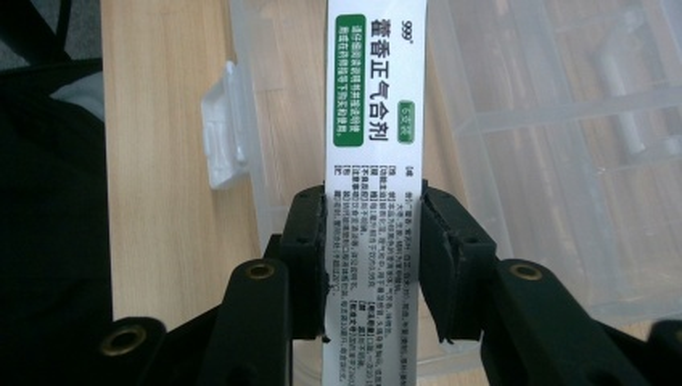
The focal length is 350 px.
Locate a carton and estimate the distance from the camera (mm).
<375, 161>, 95 mm
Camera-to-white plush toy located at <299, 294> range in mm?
White plush toy not found.
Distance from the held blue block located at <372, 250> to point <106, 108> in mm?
Held blue block not found.
